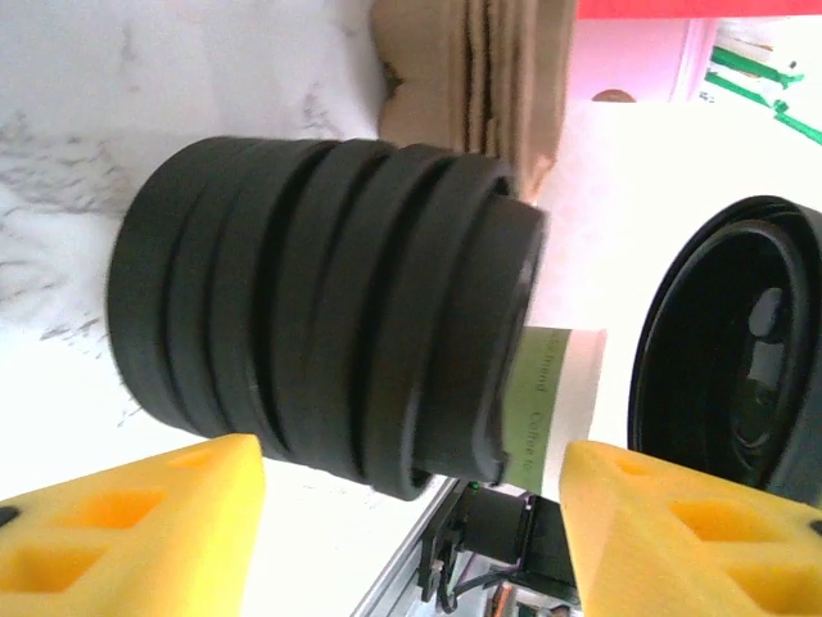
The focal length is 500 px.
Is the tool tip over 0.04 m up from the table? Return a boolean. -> true
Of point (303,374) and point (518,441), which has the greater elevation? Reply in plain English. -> It's point (518,441).
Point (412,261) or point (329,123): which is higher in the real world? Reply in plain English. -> Point (412,261) is higher.
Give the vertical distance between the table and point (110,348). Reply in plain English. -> It's 0.000 m up.
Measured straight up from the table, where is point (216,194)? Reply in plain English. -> Its height is 0.021 m.
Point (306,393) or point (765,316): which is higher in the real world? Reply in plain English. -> Point (765,316) is higher.
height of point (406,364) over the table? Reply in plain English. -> It's 0.074 m up.
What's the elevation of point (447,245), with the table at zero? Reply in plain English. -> It's 0.077 m up.
